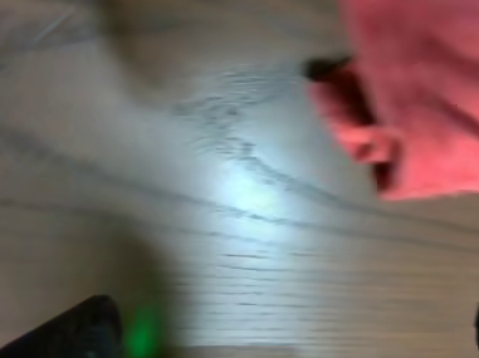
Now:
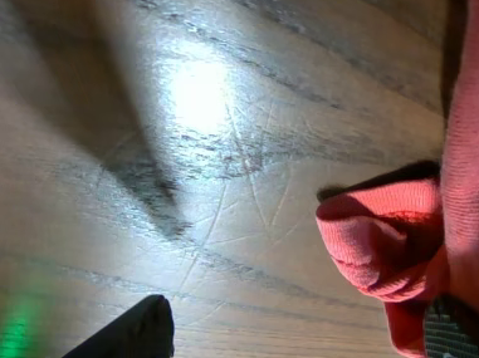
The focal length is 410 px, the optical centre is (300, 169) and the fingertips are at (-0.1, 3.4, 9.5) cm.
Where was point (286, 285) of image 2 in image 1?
[316, 192]
